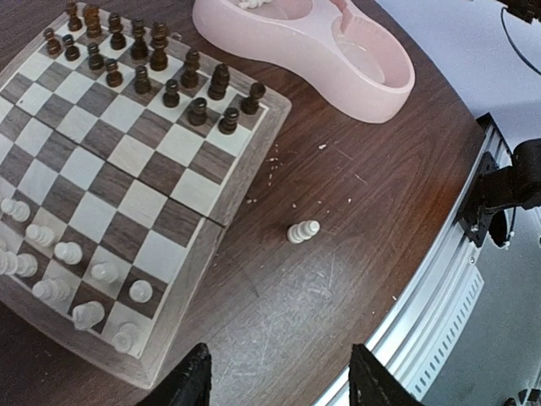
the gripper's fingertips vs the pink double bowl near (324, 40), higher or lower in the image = lower
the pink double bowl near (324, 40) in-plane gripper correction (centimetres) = 4.7 right, 14.6 up
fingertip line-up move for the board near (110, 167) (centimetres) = 13.5 left, 3.8 up
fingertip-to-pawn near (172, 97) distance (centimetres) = 21.4
